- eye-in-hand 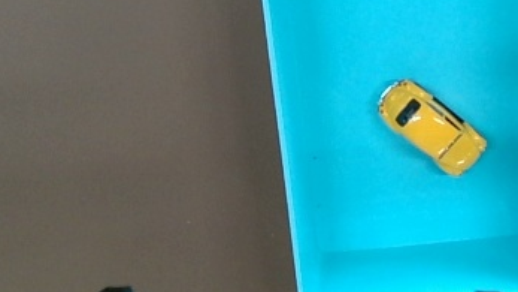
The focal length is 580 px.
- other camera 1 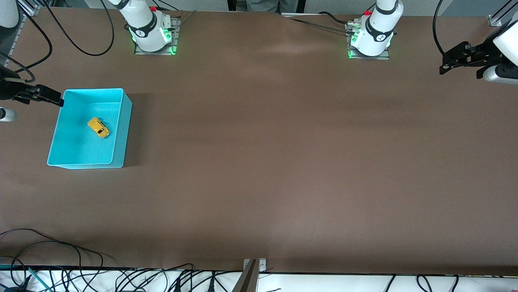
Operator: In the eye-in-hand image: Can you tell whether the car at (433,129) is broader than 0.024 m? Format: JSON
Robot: {"answer": true}
